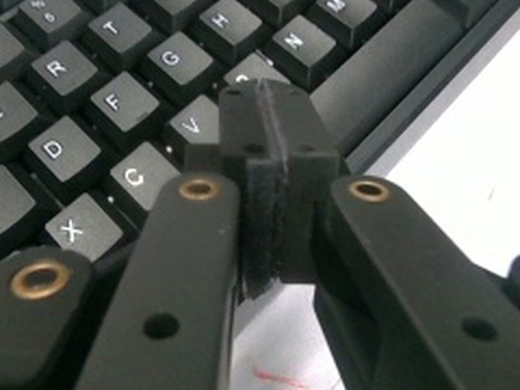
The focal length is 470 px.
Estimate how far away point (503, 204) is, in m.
0.129
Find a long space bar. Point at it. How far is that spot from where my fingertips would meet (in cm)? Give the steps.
Where the fingertips would meet: at (246, 144), depth ≈ 10.8 cm
Long space bar: at (373, 81), depth ≈ 12.5 cm
Forward = object depth − fingertip depth = 12.5 − 10.8 = 1.7 cm
Right of the fingertips ≈ 3.5 cm
Down from the fingertips ≈ -1.8 cm
Total distance = √(forward² + right² + down²) = √(1.7² + 3.5² + (-1.8)²) = 4.3 cm
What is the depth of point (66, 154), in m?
0.112
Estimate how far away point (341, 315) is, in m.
0.075
